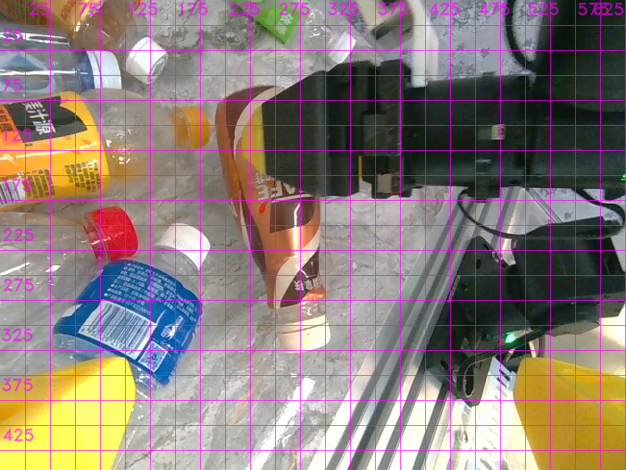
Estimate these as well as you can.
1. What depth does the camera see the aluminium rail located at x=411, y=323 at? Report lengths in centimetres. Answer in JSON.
{"estimate_cm": 36.8}
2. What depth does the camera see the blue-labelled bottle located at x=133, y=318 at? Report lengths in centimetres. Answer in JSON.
{"estimate_cm": 18.6}
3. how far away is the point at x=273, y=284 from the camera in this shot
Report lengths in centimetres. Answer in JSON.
{"estimate_cm": 23.0}
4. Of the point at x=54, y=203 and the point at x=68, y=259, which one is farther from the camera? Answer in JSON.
{"estimate": "point at x=54, y=203"}
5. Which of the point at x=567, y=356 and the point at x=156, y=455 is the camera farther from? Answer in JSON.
{"estimate": "point at x=567, y=356"}
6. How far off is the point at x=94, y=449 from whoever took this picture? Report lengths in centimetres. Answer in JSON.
{"estimate_cm": 7.9}
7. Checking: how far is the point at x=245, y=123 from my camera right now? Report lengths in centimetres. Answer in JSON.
{"estimate_cm": 22.6}
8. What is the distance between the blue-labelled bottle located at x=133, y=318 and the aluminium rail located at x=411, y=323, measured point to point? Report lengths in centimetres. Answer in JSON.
{"estimate_cm": 26.0}
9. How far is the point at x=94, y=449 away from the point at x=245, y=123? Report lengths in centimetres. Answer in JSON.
{"estimate_cm": 18.3}
